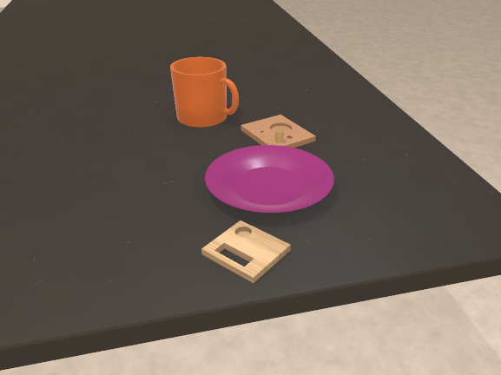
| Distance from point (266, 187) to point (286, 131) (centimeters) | 17 |
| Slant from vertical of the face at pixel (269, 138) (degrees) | 89 |
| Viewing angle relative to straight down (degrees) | 57 |
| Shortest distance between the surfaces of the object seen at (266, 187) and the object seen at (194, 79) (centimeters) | 11 |
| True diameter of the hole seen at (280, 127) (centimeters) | 4 |
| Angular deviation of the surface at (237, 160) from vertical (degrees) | 66 |
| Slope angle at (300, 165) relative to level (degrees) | 25 |
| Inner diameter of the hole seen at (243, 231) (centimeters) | 2 |
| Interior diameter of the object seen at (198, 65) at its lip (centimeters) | 8 |
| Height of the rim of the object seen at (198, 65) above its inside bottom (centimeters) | 8 |
